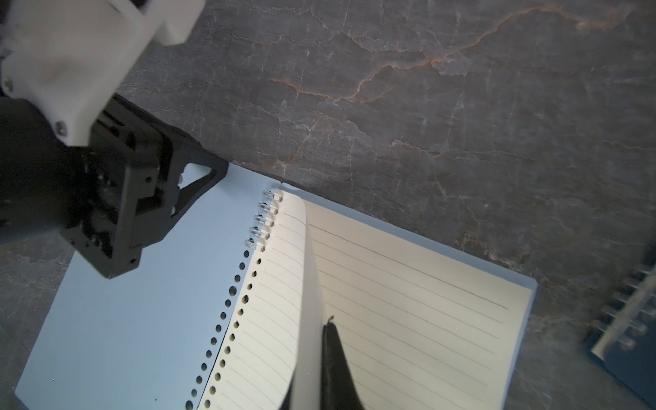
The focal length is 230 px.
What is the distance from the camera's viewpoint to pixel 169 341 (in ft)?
0.62

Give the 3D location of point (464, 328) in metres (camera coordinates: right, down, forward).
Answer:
(0.091, 0.074, 0.146)

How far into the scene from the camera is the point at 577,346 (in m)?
0.13

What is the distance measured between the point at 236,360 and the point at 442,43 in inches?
10.88

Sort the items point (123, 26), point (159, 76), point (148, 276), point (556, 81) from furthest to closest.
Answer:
1. point (159, 76)
2. point (148, 276)
3. point (556, 81)
4. point (123, 26)

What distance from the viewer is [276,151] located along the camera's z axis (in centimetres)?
19.4

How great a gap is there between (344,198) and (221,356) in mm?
148

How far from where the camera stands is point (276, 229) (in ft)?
0.59

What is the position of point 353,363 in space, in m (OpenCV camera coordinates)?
(0.022, 0.102, 0.157)

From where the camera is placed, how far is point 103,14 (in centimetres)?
7.9

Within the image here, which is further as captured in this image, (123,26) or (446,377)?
(446,377)

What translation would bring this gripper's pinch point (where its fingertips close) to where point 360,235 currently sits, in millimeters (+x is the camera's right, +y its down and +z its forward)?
(29, -29, 73)

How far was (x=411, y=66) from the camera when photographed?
7.09 inches

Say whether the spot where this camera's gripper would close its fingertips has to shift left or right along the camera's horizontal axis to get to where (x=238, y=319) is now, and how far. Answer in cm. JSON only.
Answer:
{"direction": "left", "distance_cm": 6.4}

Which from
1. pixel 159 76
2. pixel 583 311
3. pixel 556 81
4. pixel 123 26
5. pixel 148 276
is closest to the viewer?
pixel 123 26

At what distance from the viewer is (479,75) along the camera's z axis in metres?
0.17

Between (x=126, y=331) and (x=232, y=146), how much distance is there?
17.6 cm

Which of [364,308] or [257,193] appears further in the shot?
[257,193]

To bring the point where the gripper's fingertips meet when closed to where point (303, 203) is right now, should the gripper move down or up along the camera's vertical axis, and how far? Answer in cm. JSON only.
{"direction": "up", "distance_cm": 5.1}

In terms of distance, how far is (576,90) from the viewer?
0.502 ft

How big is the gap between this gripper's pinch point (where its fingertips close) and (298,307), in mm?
78

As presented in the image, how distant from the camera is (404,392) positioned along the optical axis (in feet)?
0.48

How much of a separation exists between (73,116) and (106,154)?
0.056ft

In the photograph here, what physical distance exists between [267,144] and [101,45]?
0.397 ft

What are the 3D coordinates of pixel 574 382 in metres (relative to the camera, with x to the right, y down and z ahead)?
(0.145, 0.095, 0.131)

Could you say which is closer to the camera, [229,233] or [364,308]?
[364,308]

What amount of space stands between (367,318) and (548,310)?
10.8 cm
